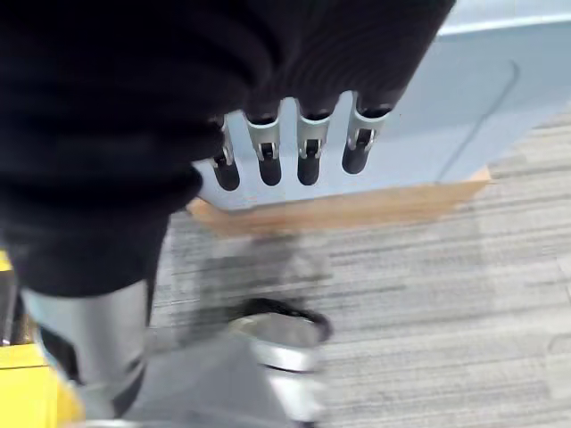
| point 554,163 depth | 63.3 cm |
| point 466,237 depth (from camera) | 60.4 cm |
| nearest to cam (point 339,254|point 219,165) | point 219,165 |
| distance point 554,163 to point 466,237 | 28.1 cm |
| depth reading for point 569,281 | 55.8 cm |
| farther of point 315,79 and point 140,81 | point 315,79 |
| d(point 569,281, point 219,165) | 74.8 cm |
